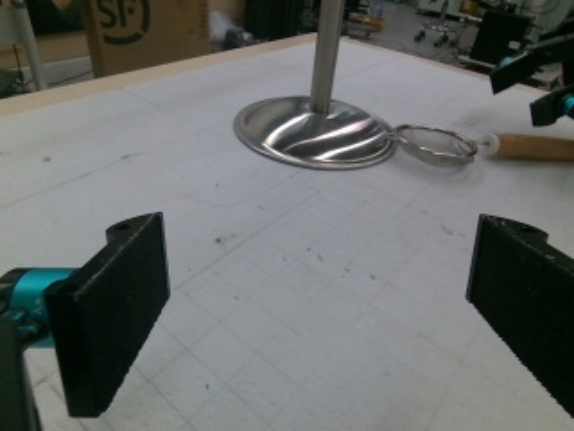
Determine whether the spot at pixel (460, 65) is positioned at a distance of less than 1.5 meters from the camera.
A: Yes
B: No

B

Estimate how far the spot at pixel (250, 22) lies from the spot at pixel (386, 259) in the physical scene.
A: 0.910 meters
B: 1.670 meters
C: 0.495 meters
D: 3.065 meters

D

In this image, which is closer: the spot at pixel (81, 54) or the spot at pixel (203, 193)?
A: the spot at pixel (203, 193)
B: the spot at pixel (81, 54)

A

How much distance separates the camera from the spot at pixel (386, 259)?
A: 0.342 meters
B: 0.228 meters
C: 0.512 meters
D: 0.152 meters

B

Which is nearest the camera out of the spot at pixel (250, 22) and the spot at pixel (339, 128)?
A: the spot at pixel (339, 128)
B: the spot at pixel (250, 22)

A

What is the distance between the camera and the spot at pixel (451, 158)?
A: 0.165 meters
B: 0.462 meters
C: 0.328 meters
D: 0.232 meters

C

